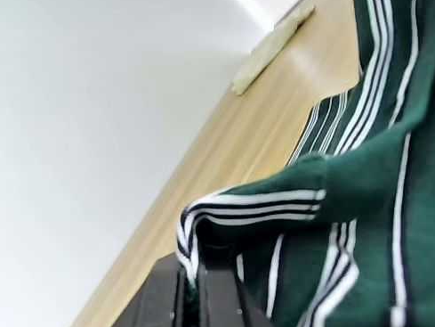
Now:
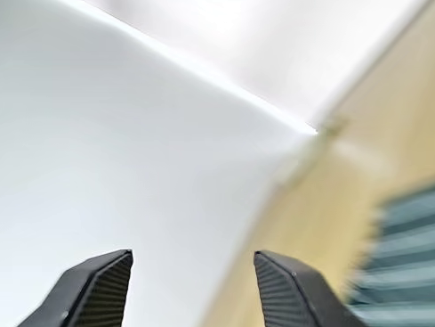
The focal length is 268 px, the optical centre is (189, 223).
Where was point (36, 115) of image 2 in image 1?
out of view
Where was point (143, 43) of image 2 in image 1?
out of view
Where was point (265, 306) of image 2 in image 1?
on the gripper
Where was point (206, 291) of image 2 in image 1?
[138, 216]
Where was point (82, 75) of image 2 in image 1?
out of view
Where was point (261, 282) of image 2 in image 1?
on the gripper
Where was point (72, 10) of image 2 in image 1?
out of view
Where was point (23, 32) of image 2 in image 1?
out of view
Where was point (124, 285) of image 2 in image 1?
on the gripper
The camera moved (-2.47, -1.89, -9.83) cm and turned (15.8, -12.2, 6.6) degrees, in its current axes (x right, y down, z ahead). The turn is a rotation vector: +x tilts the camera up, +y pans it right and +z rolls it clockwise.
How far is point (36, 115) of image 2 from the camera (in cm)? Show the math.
Same point in image 1: out of view, so can't triangulate
Estimated depth: about 77.5 cm
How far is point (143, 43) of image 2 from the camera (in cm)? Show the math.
Same point in image 1: out of view, so can't triangulate
Estimated depth: about 94.7 cm
